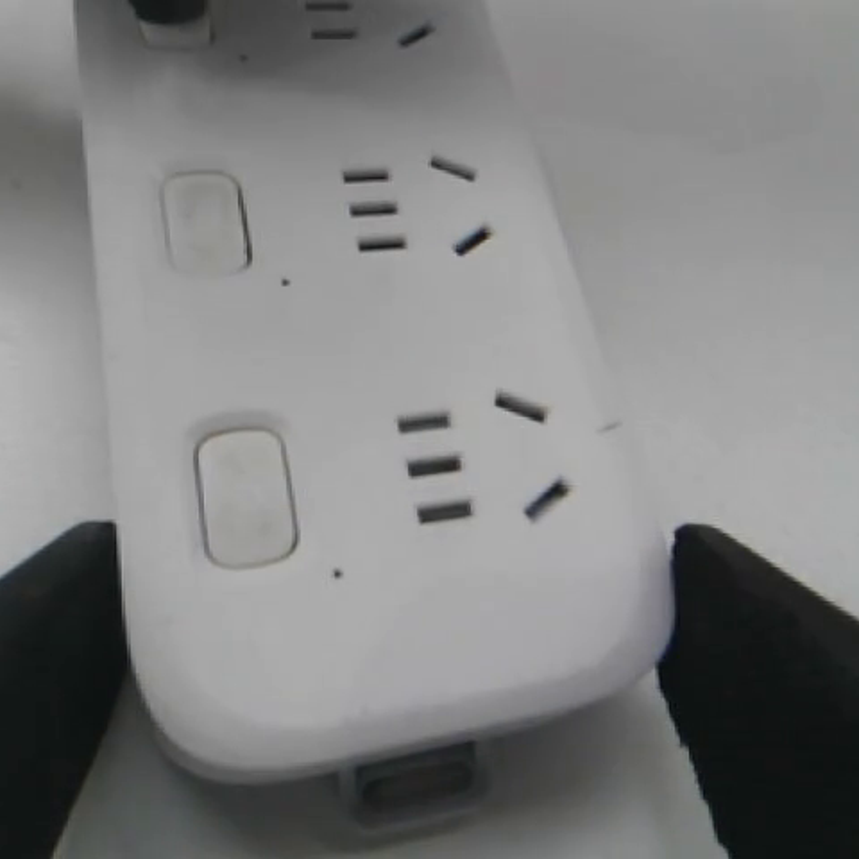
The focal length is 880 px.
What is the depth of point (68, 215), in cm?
16.0
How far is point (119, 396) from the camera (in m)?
0.115
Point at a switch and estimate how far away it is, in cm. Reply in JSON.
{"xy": [244, 475], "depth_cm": 11.1}
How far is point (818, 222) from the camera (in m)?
0.188
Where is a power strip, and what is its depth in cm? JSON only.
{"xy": [391, 544], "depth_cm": 11.0}
